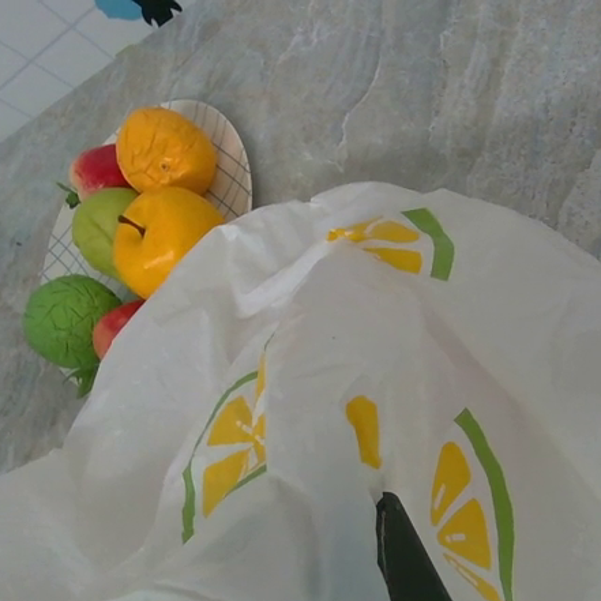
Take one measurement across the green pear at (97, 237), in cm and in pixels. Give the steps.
Real size ≈ 5.8 cm
Opposite edges: (91, 265), (109, 188)
Size in the image = √((109 - 91)² + (265 - 188)²) = 79 px
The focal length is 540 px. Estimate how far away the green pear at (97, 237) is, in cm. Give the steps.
Depth = focal length · real size / size in the image = 540 · 5.8 / 79 = 39.6 cm
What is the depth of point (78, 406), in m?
0.450
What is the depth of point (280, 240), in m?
0.253
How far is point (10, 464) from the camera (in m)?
0.482
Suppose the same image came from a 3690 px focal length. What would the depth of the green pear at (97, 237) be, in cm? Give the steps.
Depth = focal length · real size / size in the image = 3690 · 5.8 / 79 = 270.9 cm
